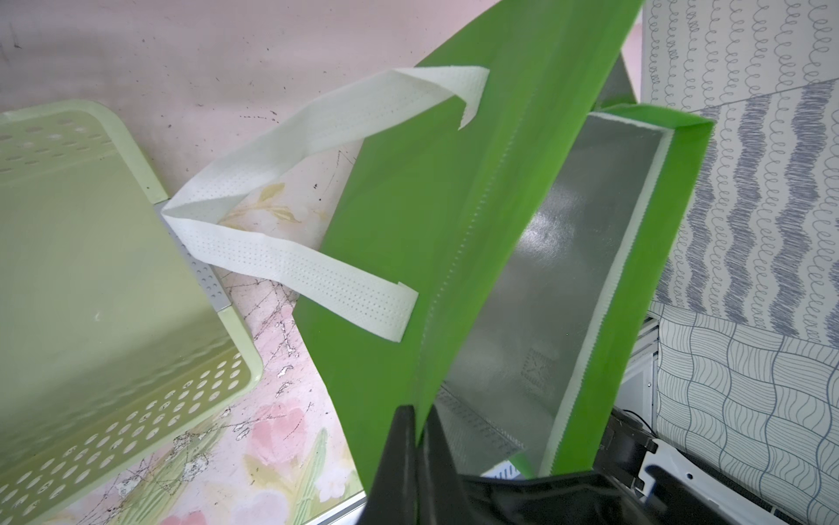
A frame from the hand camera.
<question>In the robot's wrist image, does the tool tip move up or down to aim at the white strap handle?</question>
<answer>up</answer>
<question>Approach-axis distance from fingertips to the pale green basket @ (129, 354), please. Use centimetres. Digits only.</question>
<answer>13.7</answer>
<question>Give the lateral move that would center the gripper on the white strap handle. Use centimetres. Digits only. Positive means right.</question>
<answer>-5.8</answer>
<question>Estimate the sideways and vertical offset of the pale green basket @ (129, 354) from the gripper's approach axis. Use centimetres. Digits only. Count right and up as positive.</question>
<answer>-25.7, -10.6</answer>
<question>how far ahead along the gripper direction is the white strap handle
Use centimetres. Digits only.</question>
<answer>6.2</answer>
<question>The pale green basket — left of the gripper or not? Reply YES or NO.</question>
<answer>YES</answer>
